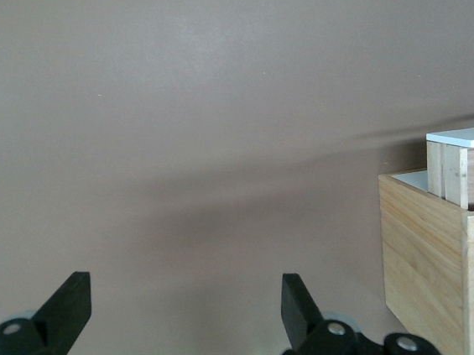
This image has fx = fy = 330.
The end effector reaches the drawer at (450, 138) with its fingertips after moving 316 mm right, 65 mm up and 249 mm forward.
